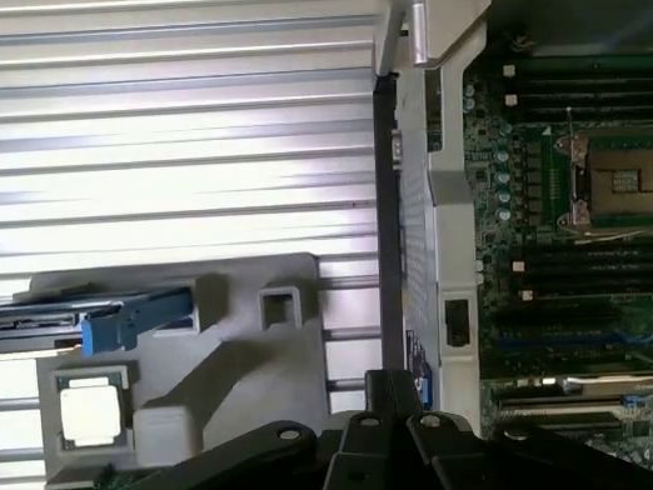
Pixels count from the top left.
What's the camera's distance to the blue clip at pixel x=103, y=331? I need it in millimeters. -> 223mm
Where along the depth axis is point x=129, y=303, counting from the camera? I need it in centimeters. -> 26.1cm
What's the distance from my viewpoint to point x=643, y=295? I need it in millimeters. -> 347mm
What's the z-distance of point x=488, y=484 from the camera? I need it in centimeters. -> 8.0cm
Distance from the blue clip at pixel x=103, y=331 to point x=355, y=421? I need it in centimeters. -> 15.5cm
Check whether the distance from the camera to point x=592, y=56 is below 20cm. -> no
